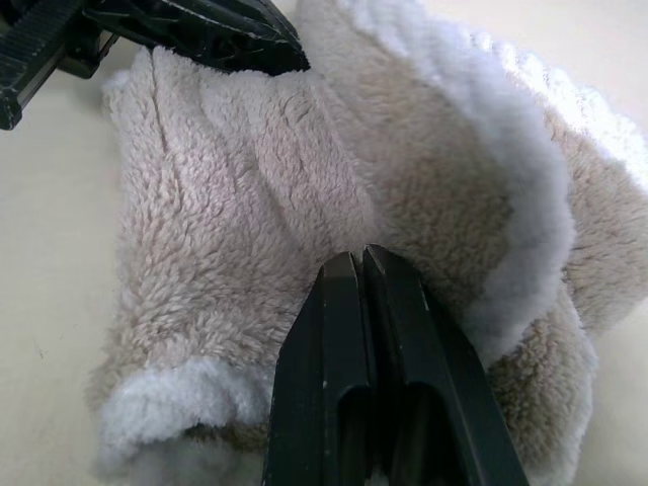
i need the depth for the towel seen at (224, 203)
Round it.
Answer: Approx. 4 in
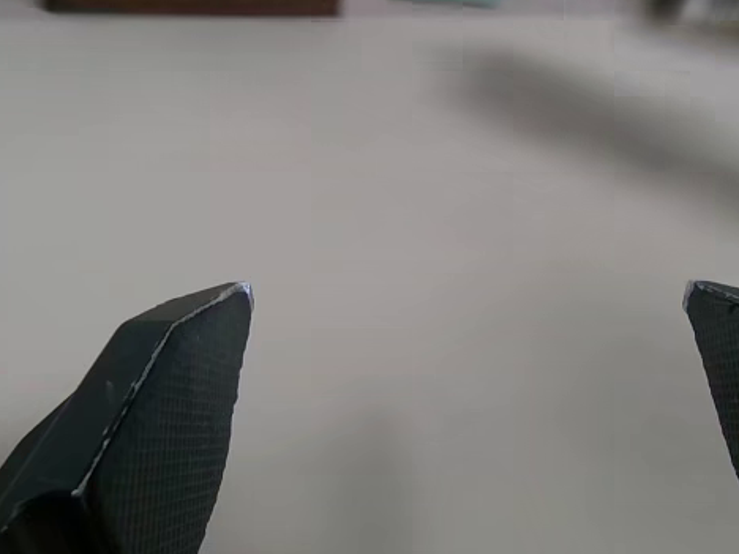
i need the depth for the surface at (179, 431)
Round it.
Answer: Approx. 3 in
